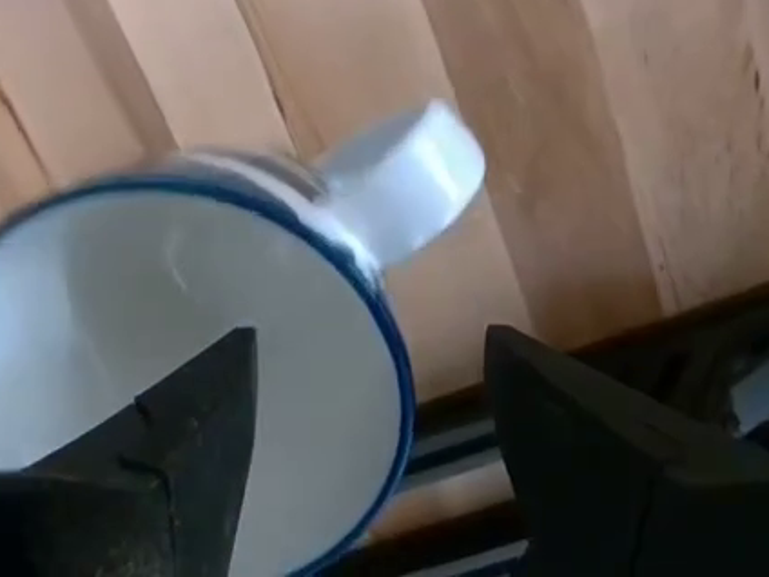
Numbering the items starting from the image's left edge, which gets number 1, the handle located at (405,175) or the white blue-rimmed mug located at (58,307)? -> the white blue-rimmed mug
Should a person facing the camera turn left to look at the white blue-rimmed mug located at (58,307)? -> no
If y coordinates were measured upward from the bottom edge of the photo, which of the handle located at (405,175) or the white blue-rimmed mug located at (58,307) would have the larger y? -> the handle
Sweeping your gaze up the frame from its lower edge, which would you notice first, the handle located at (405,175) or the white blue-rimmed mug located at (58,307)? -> the white blue-rimmed mug
